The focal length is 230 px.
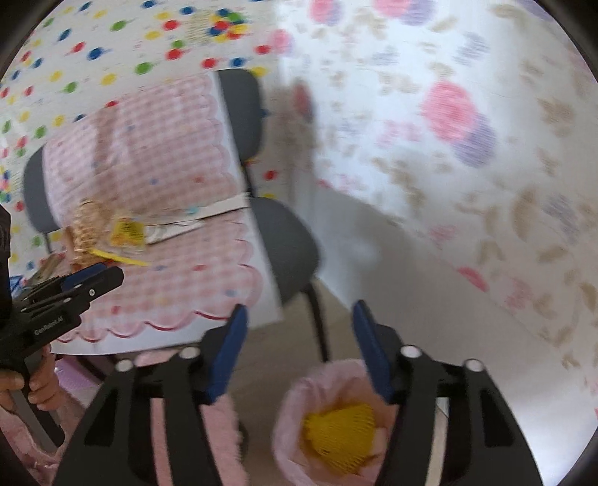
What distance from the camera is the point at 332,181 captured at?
644 millimetres

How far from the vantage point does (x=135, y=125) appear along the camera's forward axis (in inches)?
15.51

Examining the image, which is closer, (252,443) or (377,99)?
(377,99)

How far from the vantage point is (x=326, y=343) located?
0.385 metres

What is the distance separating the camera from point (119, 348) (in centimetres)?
22.4

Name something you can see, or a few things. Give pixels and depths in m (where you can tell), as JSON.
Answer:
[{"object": "dotted sheet", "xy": [93, 56]}, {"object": "pink liner", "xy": [299, 404], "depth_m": 0.337}, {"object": "grey chair", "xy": [295, 251], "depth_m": 0.334}, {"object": "yellow foam net", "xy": [338, 437]}, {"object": "gold wrapper", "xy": [88, 224]}]

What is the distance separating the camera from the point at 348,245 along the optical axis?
68.7cm

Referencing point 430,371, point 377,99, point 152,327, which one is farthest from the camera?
point 377,99

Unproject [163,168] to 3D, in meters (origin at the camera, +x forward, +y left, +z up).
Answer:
(0.465, 0.327, 0.203)

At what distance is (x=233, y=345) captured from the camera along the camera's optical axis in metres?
0.088

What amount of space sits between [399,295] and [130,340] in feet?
1.876

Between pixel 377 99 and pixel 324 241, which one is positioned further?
pixel 324 241

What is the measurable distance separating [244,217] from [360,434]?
49.8 centimetres

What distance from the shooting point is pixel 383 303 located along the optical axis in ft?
2.010

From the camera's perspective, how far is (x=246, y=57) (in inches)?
21.80

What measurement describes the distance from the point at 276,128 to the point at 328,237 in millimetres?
446

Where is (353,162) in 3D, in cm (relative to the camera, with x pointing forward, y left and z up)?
(53.6, -13.8, 22.5)

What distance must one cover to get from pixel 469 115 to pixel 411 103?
121mm
